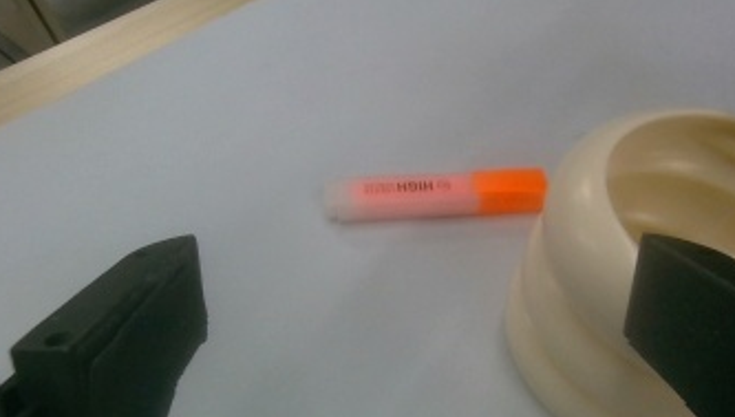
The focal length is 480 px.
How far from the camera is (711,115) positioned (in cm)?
16.1

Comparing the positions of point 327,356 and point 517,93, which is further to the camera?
point 517,93

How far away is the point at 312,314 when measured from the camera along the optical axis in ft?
0.740

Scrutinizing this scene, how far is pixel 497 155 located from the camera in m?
0.287

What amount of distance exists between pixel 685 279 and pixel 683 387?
1.7 centimetres

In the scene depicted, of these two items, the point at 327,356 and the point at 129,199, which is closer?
the point at 327,356

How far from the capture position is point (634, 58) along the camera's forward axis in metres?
0.344

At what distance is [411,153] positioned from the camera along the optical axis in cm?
28.9

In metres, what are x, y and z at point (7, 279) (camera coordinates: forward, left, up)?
(0.240, 0.182, -0.036)

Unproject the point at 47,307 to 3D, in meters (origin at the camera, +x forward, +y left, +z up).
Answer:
(0.230, 0.155, -0.048)

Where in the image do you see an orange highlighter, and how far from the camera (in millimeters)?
(435, 193), 253 millimeters

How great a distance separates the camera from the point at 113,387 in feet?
0.209

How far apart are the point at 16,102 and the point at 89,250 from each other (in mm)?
188

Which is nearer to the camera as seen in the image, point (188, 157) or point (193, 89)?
point (188, 157)

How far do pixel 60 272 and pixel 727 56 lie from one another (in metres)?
0.449

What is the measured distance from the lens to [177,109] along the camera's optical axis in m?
0.318

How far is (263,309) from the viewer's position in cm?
22.7

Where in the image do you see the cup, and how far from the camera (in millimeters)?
(581, 268), 138 millimeters

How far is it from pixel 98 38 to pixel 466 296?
1.239ft
